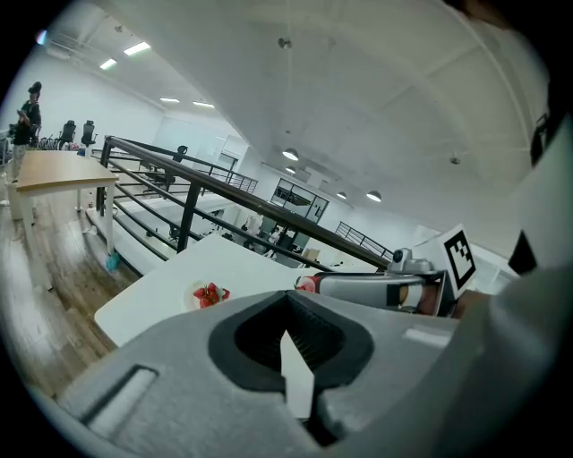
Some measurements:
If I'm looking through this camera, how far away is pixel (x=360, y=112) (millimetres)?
About 2631 millimetres.
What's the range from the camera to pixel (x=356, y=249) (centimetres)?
Depth: 79.2 centimetres.
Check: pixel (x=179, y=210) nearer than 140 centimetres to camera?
Nope
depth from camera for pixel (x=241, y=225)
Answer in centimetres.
That's 927.1 centimetres.
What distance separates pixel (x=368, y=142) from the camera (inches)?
140.8 inches.
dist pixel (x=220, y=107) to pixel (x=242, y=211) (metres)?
7.059 metres
